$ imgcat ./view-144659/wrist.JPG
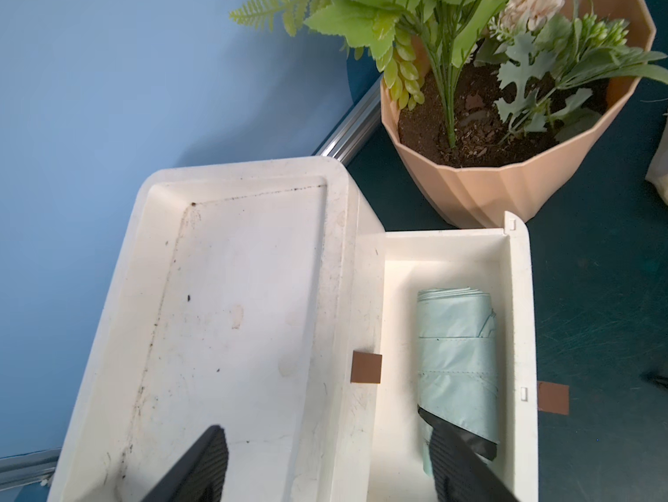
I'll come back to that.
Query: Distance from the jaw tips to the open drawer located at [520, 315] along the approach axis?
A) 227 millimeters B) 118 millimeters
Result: B)
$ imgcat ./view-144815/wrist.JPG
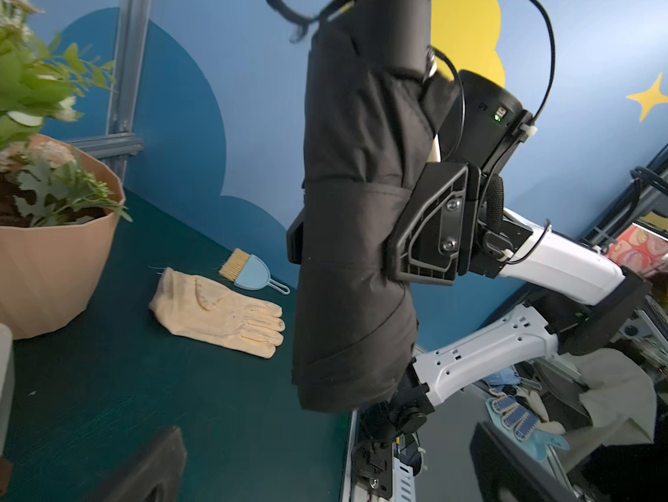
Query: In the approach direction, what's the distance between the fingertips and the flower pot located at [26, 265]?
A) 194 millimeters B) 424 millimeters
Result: A)
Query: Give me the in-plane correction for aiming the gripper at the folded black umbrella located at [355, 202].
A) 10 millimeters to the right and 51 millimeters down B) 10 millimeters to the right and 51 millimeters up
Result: B)
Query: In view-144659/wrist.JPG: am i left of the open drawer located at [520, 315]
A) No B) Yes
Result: B)
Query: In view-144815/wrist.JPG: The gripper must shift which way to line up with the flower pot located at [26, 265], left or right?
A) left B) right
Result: A)
